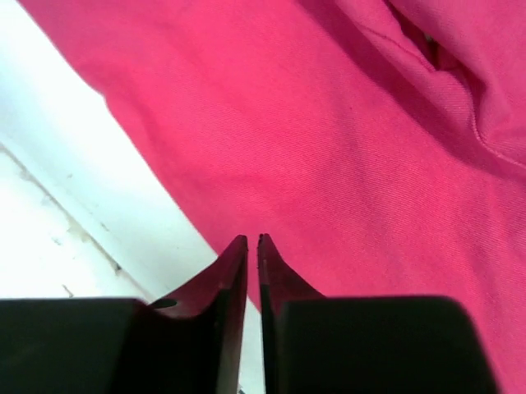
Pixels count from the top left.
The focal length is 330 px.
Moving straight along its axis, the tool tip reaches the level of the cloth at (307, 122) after 11 cm.
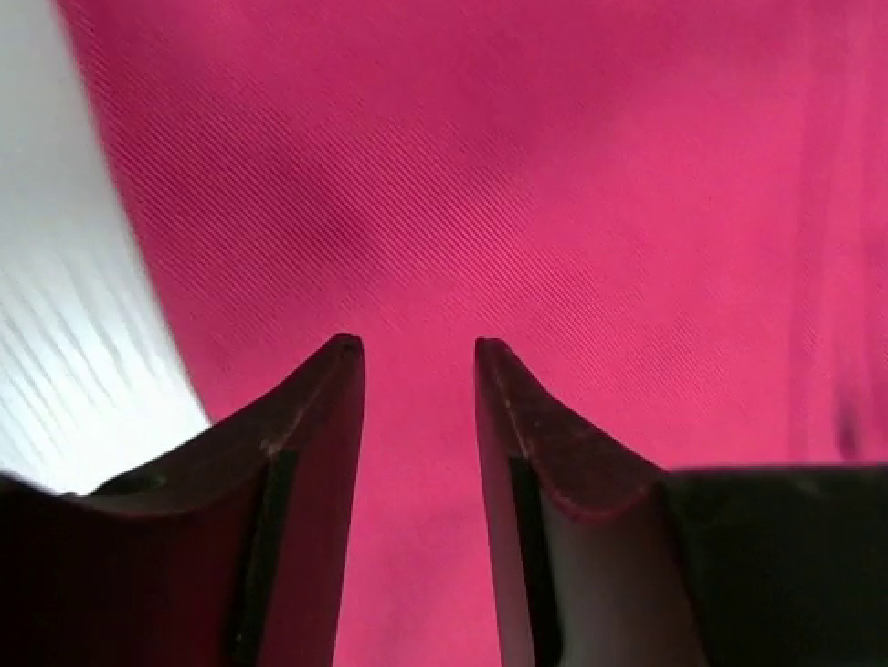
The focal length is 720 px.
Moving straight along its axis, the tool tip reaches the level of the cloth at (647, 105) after 8 cm.
